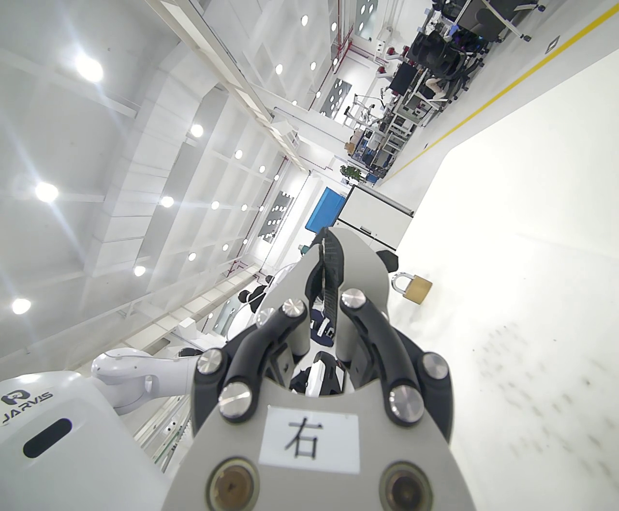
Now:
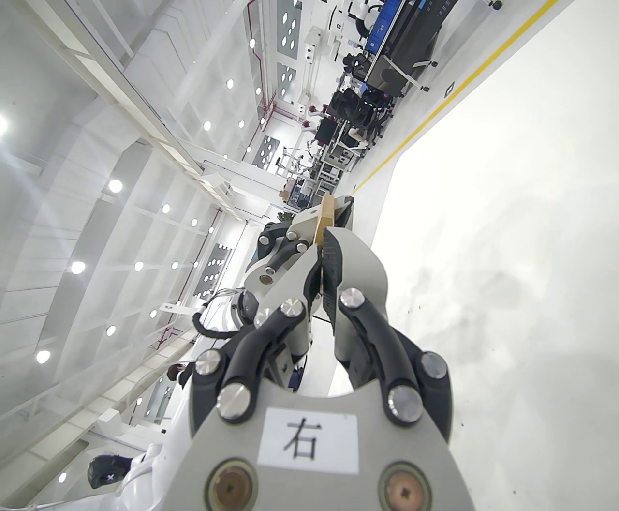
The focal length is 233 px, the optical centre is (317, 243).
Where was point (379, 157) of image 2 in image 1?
[460, 114]
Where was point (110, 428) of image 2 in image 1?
[187, 333]
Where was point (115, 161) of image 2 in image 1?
[196, 107]
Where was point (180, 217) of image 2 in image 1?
[250, 163]
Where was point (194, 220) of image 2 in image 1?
[262, 167]
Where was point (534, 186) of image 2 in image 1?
[495, 215]
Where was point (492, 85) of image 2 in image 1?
[517, 114]
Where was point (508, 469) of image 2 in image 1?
hidden
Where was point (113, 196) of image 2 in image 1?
[195, 140]
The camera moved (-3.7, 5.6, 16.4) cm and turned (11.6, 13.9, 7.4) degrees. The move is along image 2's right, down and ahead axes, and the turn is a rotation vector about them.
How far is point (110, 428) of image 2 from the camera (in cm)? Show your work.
Match in image 1: (187, 333)
Lens distortion: too large to triangulate
Estimated depth ~ 359.7 cm
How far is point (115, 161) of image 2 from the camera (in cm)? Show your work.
Match in image 1: (196, 107)
Lens distortion: too large to triangulate
Estimated depth ~ 329.4 cm
